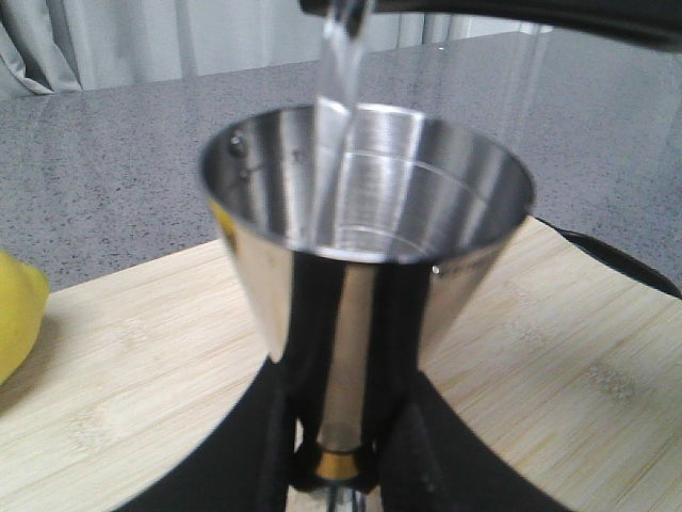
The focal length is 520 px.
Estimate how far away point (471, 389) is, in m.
0.226
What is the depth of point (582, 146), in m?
0.487
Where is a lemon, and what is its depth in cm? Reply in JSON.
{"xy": [25, 288], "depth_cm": 19.8}
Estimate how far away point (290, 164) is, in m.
0.099
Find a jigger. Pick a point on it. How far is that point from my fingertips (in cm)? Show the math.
Where the fingertips would meet: at (339, 383), depth ~ 11.6 cm
Jigger: at (360, 261), depth ~ 6.1 cm
Ahead = object depth - fingertip depth = 6.1 - 11.6 = -5.5 cm
Right of the fingertips ~ 0.3 cm
Down from the fingertips ~ -3.0 cm
Straight-line distance = sqrt(ahead**2 + right**2 + down**2) = sqrt((-5.5)**2 + 0.3**2 + (-3.0)**2) = 6.3 cm
